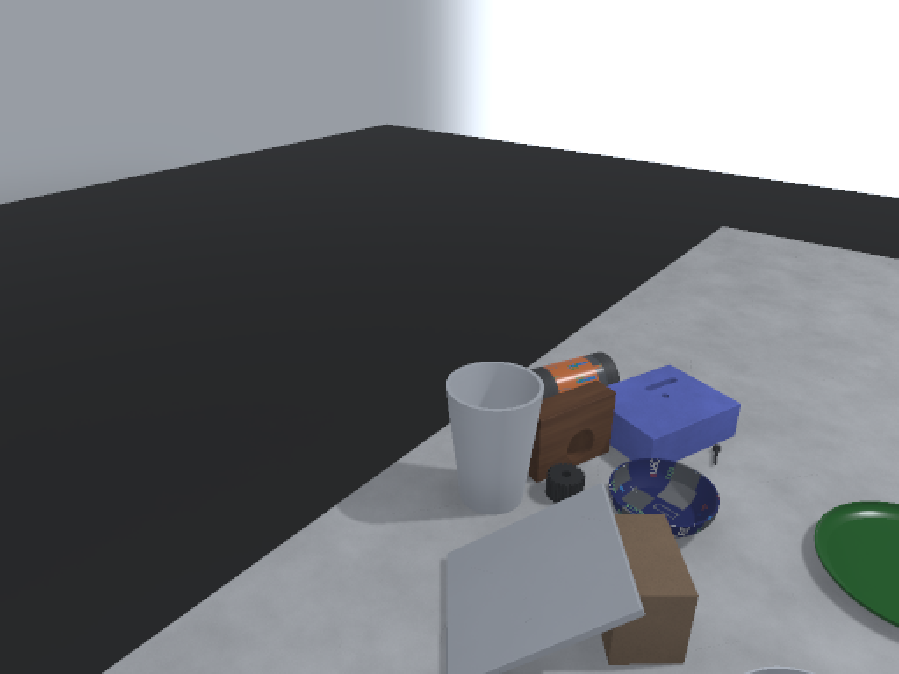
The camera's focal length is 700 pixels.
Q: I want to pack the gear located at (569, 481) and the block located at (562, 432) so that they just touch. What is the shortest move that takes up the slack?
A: 7 mm
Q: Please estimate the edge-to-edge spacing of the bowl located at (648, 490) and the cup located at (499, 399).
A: 62 mm
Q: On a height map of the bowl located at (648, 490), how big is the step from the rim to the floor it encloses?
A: 20 mm
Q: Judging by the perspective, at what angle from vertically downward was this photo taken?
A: 63 degrees
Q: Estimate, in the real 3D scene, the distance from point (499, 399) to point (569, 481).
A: 85 mm
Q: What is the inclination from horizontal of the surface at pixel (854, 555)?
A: 0 degrees
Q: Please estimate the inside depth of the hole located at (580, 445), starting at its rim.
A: 15 mm
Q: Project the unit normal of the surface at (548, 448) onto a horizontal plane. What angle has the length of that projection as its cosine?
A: 0 degrees
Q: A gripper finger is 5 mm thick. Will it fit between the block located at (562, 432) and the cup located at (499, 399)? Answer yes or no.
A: Yes
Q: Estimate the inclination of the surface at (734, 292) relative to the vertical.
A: 90 degrees
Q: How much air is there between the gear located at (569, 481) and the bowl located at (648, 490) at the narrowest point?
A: 19 mm
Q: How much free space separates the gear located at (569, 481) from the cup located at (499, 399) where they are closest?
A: 16 mm
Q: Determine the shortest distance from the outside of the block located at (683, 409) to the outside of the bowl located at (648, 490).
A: 14 mm
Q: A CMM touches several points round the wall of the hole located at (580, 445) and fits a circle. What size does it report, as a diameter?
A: 31 mm
